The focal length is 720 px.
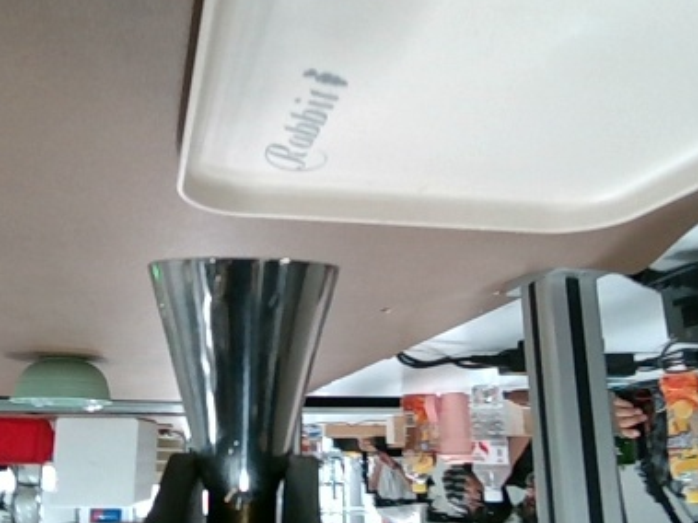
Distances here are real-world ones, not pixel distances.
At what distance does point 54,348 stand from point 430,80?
2.377 feet

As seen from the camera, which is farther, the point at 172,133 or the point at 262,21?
the point at 172,133

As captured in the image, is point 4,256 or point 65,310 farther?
point 65,310

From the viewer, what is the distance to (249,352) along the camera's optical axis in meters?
0.139

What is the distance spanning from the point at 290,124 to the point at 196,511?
16.5cm

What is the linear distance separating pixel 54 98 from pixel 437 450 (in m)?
1.508

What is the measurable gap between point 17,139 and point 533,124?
0.205 m

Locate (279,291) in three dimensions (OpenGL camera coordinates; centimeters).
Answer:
(-1.4, -0.6, -13.9)

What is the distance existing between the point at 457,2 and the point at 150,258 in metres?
0.311

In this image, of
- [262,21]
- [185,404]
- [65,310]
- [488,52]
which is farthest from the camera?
[65,310]

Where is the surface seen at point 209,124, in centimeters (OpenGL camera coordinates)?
(-5.3, 5.2, -26.6)

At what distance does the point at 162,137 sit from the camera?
282mm

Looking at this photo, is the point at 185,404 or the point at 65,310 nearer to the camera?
the point at 185,404

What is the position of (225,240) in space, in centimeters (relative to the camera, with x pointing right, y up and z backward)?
(-7.5, 1.3, -42.6)

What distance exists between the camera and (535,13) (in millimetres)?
209

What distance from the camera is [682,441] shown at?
1.272 meters

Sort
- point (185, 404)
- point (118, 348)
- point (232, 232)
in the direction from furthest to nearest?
point (118, 348) → point (232, 232) → point (185, 404)

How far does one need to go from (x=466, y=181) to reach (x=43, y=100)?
188mm

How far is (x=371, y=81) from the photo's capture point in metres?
0.244

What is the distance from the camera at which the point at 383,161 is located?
311mm

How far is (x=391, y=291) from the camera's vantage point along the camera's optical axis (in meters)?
0.573

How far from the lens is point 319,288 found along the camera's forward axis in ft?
0.476

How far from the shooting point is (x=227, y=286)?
0.449 ft
